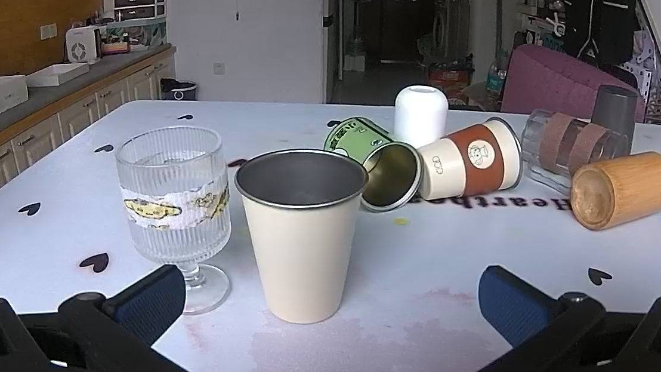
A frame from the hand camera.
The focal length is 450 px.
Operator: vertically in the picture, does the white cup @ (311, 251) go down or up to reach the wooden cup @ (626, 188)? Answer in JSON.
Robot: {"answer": "up"}
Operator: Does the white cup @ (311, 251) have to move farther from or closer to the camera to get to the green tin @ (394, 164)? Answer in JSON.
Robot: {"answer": "farther"}
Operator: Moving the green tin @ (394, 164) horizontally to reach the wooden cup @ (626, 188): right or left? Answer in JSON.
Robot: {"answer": "right"}
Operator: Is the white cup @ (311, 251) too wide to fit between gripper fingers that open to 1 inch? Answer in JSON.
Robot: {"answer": true}
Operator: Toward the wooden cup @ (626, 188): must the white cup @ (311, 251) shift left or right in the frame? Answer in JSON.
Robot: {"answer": "right"}
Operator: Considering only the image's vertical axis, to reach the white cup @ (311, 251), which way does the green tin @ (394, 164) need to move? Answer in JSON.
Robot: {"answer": "down"}
